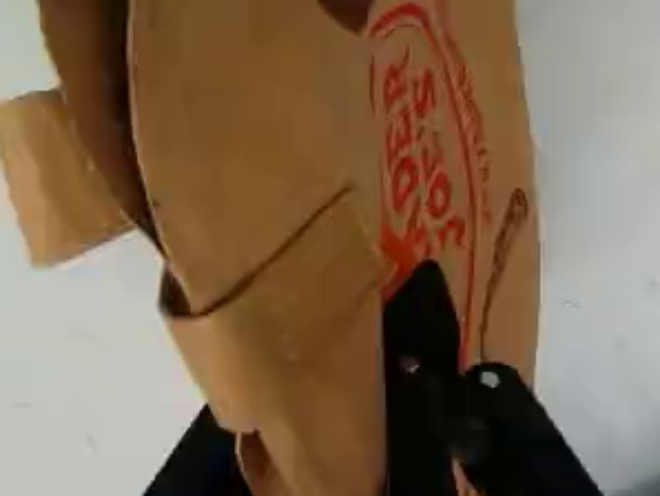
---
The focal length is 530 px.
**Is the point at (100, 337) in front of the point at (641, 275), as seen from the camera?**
No.

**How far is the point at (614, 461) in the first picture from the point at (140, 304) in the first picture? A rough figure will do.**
474 millimeters.

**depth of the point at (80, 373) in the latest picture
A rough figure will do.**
552 millimeters.

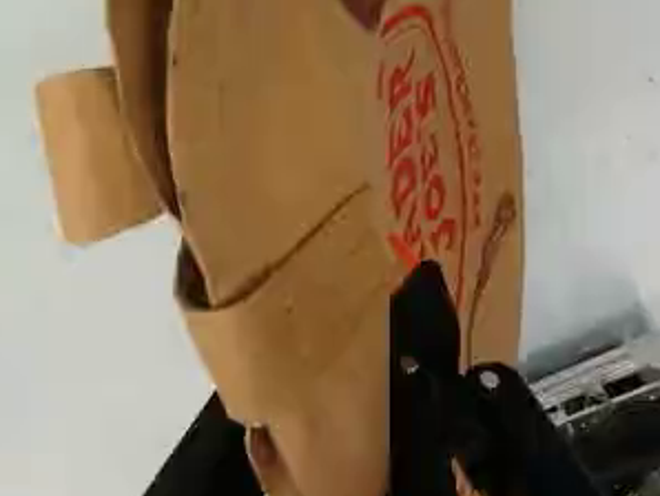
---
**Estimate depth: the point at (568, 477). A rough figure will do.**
109 millimeters.

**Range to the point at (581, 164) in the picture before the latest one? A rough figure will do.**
394 millimeters.

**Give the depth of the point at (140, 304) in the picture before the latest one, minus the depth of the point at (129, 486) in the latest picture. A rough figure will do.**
-294 millimeters.

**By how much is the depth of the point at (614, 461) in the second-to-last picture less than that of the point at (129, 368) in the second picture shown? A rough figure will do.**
146 millimeters.

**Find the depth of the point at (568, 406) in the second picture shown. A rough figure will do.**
582 millimeters.

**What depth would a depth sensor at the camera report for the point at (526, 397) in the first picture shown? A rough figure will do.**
125 millimeters.

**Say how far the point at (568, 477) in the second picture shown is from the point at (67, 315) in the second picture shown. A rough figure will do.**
633 millimeters.

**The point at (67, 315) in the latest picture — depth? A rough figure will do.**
642 millimeters.

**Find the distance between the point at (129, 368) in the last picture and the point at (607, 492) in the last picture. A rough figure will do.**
542 millimeters.

